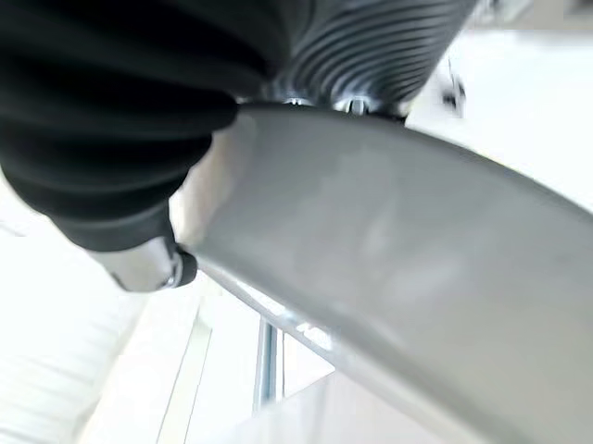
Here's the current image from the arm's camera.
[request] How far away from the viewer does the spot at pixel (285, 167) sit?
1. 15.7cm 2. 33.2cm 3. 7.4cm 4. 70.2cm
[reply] 3. 7.4cm
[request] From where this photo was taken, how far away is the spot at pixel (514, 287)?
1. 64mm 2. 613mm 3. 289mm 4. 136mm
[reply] 1. 64mm
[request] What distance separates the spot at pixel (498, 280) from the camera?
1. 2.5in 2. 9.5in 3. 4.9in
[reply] 1. 2.5in
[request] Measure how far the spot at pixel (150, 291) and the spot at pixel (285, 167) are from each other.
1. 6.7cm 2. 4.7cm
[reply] 1. 6.7cm
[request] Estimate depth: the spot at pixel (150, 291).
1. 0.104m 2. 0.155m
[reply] 1. 0.104m
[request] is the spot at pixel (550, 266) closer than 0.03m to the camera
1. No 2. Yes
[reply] 1. No
